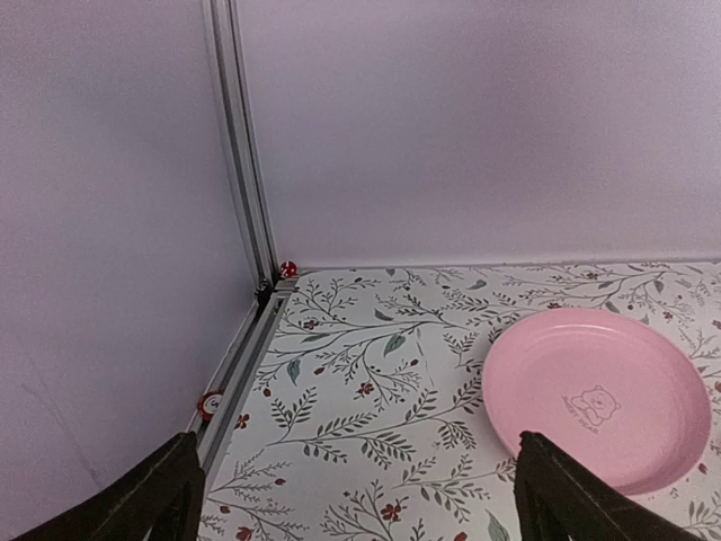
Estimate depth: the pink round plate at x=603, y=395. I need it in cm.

Somewhere near 25.8 cm.

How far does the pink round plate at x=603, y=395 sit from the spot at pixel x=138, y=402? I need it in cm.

roughly 38.1 cm

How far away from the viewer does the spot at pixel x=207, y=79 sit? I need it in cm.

About 37.8 cm.

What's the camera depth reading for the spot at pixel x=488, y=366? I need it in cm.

Roughly 28.3 cm from the viewpoint.

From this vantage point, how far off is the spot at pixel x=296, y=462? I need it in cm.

Roughly 25.1 cm from the viewpoint.

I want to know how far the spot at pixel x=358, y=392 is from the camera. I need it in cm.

The camera is 30.8 cm from the spot at pixel x=358, y=392.

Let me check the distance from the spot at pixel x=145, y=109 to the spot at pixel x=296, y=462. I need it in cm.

~31.0 cm

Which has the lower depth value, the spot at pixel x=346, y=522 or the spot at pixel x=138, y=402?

I'd say the spot at pixel x=346, y=522.

